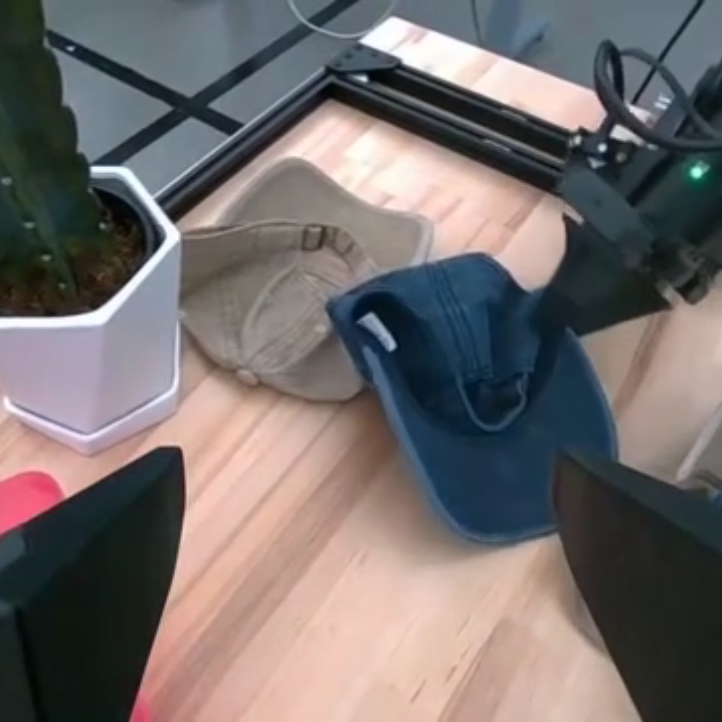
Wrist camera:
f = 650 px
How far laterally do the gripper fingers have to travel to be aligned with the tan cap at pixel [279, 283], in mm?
left: 40 millimeters
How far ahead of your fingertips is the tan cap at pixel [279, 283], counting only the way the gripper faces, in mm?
~420 millimeters
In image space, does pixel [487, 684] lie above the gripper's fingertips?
no
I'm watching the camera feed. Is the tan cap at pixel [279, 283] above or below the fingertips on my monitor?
above
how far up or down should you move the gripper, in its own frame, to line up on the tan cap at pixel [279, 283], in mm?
down: 61 millimeters
